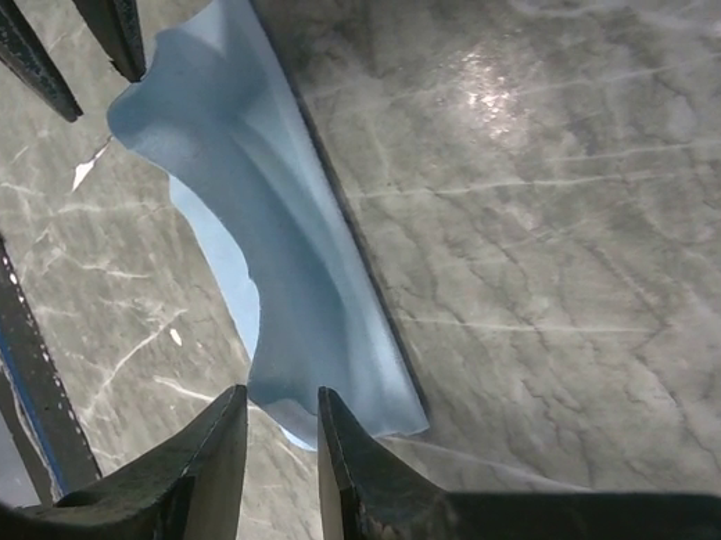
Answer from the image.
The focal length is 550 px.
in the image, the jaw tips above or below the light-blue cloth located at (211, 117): Below
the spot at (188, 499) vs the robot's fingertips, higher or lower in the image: Lower
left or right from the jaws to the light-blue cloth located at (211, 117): Left
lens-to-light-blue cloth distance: 165 mm
